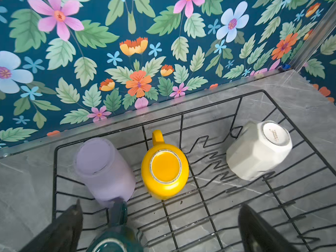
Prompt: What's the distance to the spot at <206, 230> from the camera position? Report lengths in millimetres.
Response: Around 334mm

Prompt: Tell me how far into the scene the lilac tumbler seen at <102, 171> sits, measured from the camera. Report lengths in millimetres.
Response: Around 228mm

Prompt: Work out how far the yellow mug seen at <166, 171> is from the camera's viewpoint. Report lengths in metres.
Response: Around 0.261m

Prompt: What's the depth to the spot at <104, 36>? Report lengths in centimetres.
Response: Around 31.1cm

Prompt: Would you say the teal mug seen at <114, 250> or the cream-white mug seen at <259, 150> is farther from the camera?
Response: The cream-white mug

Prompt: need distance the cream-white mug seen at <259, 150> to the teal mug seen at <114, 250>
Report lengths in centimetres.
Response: Around 25.9cm

